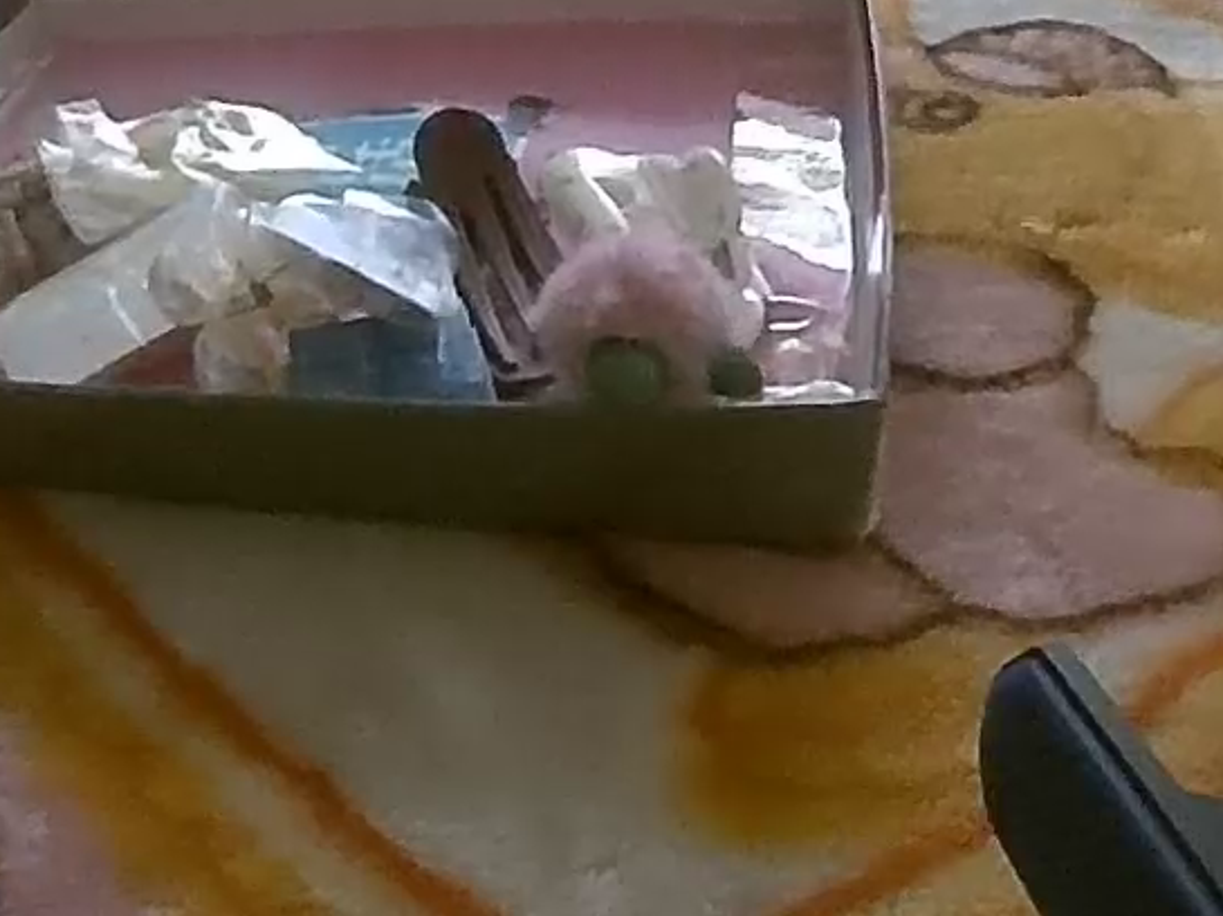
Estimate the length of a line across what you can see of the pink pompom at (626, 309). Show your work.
Real span ≈ 3.7 cm
Opposite edges: (570, 253), (705, 388)
Span in pixels = √((705 − 570)² + (388 − 253)²) = 191 px
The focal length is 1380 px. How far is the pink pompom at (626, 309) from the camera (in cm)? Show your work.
Distance = focal length × real span ÷ span in pixels = 1380 × 3.7 ÷ 191 = 26.7 cm
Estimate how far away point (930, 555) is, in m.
0.265
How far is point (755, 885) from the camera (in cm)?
21.0
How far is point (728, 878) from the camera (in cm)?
21.2
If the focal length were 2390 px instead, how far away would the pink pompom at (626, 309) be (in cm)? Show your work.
Distance = focal length × real span ÷ span in pixels = 2390 × 3.7 ÷ 191 = 46.3 cm
